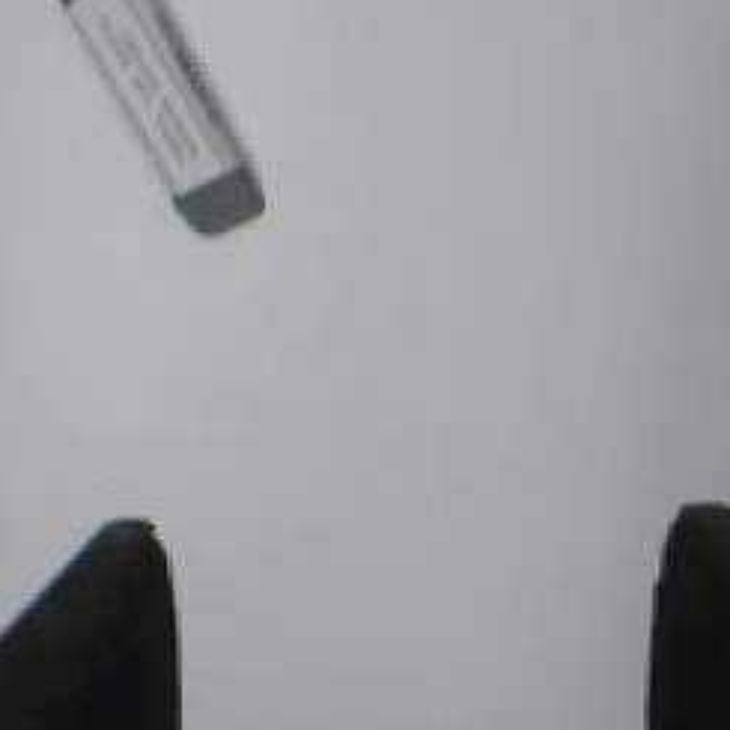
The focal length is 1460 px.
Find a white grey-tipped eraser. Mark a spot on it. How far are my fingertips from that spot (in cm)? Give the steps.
Where the fingertips would meet: at (418, 627), depth: about 12.1 cm
White grey-tipped eraser: at (153, 87), depth: about 29.5 cm
Ahead = object depth - fingertip depth = 29.5 - 12.1 = 17.4 cm
Right of the fingertips: about -5.5 cm
Down from the fingertips: about -7.2 cm
Distance = sqrt(ahead^2 + right^2 + down^2) = sqrt(17.4^2 + (-5.5)^2 + (-7.2)^2) = 19.6 cm
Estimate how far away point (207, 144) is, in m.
0.298
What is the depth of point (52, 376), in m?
0.322
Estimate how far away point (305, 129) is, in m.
0.304
